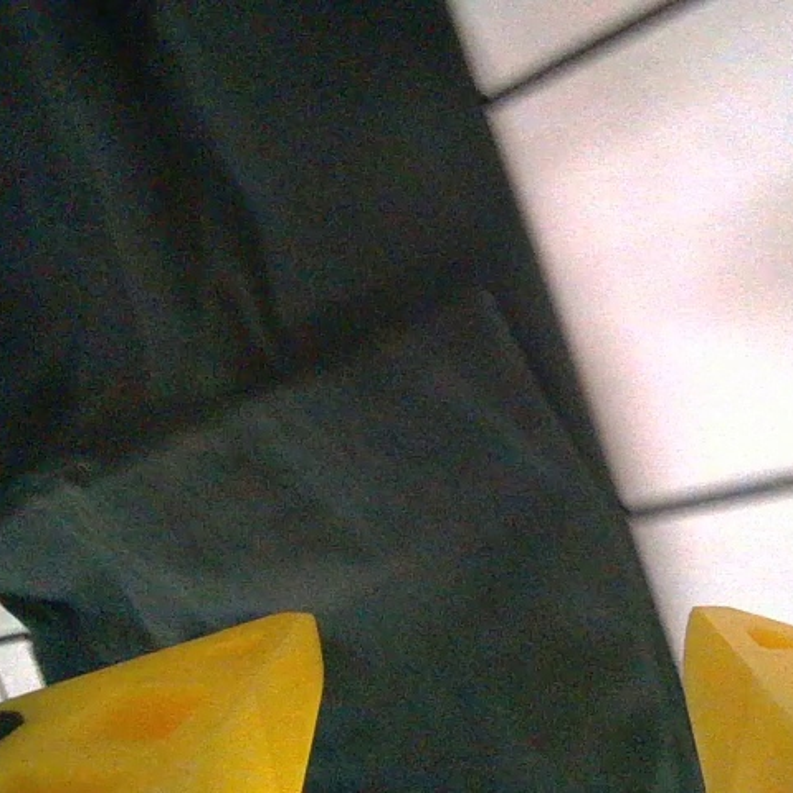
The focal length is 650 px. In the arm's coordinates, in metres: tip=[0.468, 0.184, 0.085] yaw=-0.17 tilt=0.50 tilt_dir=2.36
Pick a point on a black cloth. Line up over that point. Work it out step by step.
Black cloth: at (265, 370)
Spot straight below the gripper: (615, 500)
Error right in the picture ≈ -0.094 m
Error up in the picture ≈ 0.028 m
Picture right, in the arm's axes = (cos(yaw), sin(yaw)) = (cos(-0.17), sin(-0.17)) = (0.986, -0.169)
Picture up, in the arm's axes = (-sin(yaw), cos(yaw)) = (0.169, 0.986)
Move = error right × picture right + error up × picture up = -0.094 × (0.986, -0.169) + 0.028 × (0.169, 0.986) = (-0.088, 0.043) m
New position = tip + move = (0.468, 0.184) + (-0.088, 0.043) = (0.380, 0.227) m
Distance to move = √((-0.088)² + 0.043²) = 0.098 m
Lined up to begin with (within 0.02 m)? 0.098 ≥ 0.02, so no
